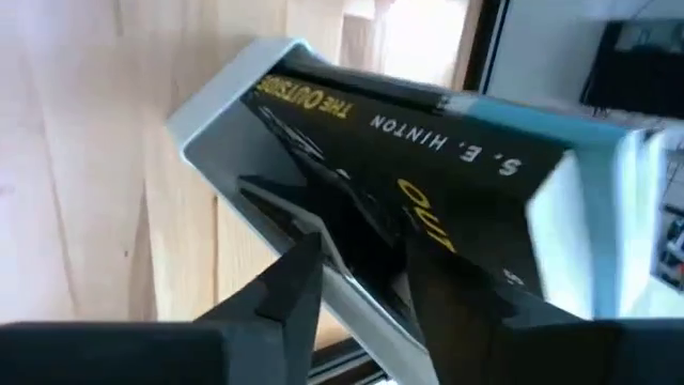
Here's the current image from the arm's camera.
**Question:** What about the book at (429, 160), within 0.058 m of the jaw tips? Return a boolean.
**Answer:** True

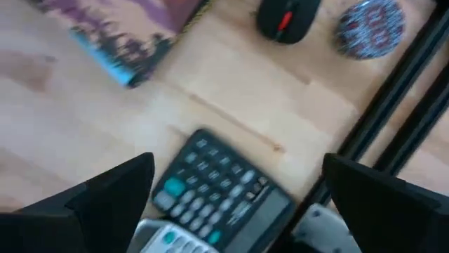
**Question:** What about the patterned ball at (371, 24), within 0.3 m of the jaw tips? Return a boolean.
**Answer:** True

